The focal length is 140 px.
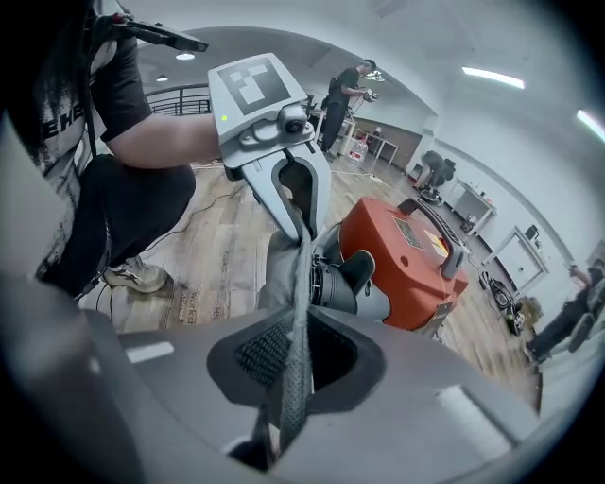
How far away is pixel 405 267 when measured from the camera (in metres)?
0.135

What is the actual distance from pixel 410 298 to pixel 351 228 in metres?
0.123

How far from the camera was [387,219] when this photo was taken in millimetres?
189

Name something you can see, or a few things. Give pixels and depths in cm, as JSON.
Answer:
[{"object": "inlet", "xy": [337, 279], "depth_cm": 15.7}]

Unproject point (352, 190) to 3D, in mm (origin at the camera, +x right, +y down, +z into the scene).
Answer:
(574, -539, 1550)

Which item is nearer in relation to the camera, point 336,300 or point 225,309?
point 336,300

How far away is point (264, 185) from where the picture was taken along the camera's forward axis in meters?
0.125

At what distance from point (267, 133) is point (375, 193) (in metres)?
1.999

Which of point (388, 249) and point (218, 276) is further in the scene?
point (218, 276)

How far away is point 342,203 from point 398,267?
1.182 metres

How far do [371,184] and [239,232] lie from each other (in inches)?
81.14

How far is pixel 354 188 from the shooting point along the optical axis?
5.304 feet

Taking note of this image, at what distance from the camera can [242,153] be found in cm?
11.7

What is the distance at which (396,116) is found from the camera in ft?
13.261

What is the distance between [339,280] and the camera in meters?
0.156

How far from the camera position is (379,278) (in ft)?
0.505

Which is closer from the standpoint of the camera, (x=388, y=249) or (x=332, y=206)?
(x=388, y=249)

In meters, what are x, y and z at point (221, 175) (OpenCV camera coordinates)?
(-0.690, -0.533, 1.078)
